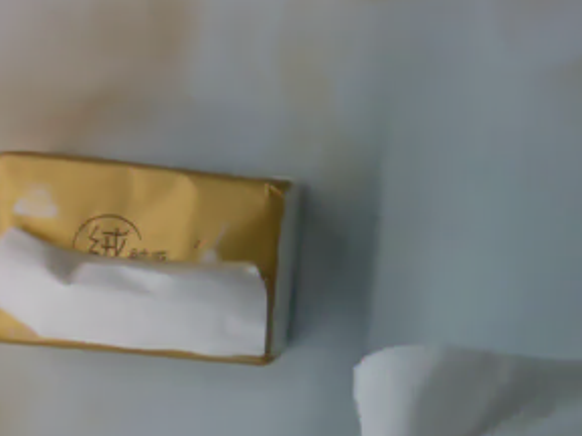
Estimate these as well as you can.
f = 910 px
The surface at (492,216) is 0.000 metres above the tabletop.
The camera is 0.467 metres above the tabletop.
